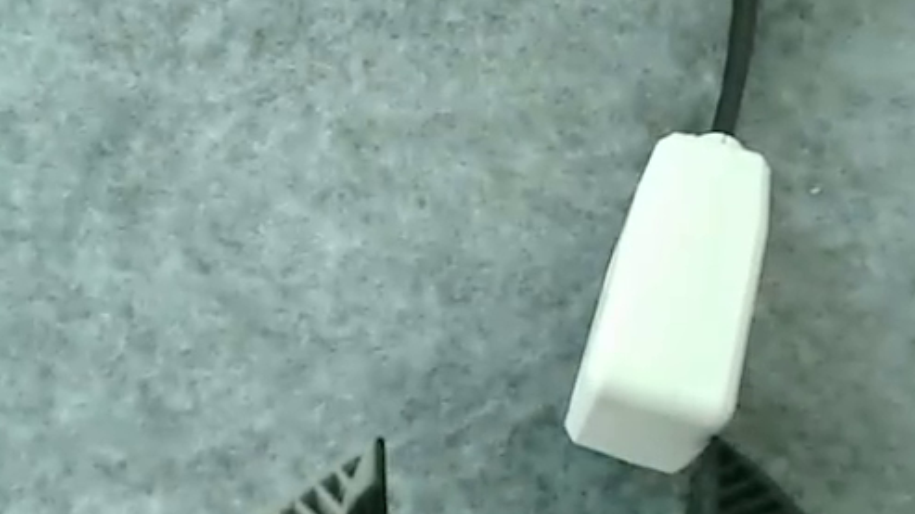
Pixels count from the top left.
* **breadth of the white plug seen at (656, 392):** 1 inch.
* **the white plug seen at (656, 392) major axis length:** 2 inches.
